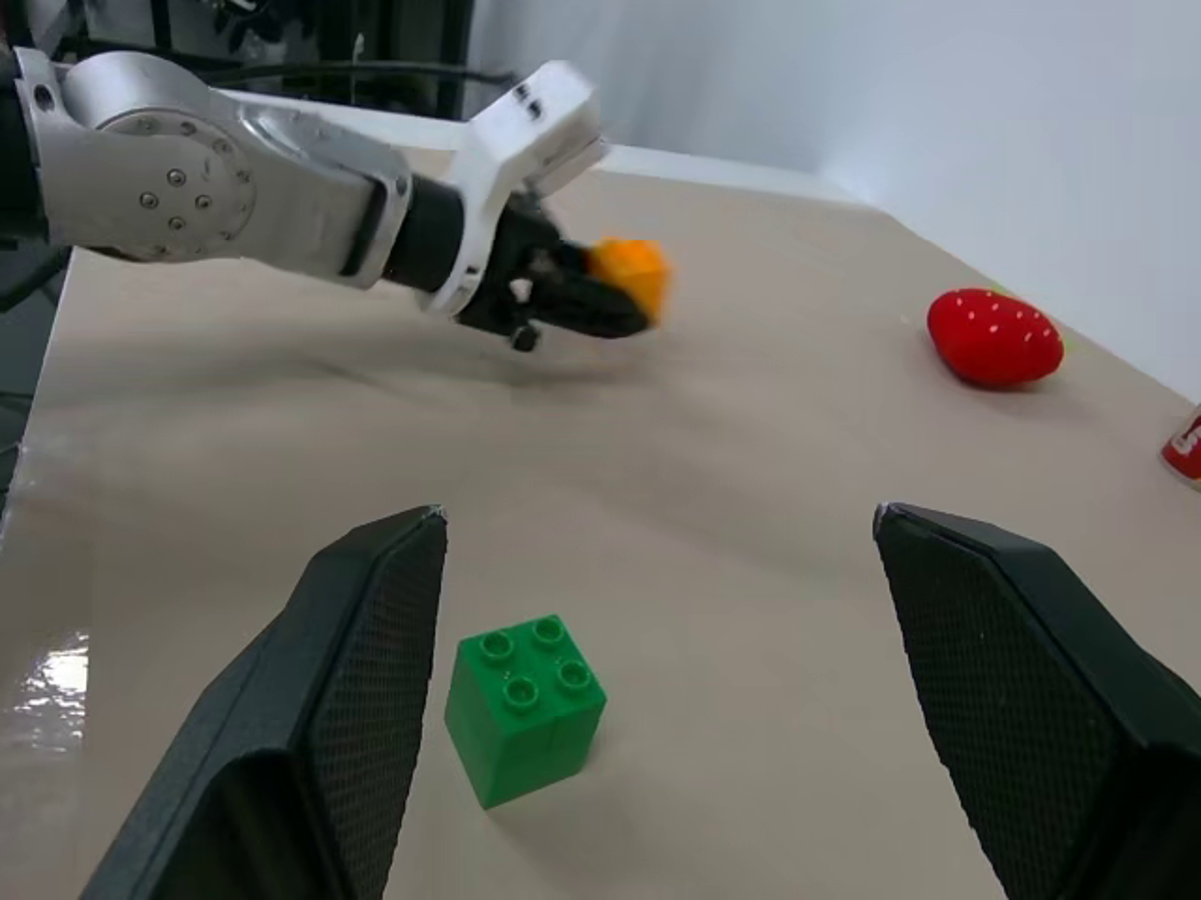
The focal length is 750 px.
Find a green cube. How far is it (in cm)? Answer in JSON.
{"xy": [528, 698], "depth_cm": 18.6}
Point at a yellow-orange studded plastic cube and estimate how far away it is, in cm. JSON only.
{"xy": [635, 267], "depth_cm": 37.1}
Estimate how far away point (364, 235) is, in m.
0.30
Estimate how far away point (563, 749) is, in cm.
19.5
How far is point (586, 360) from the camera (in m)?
0.40
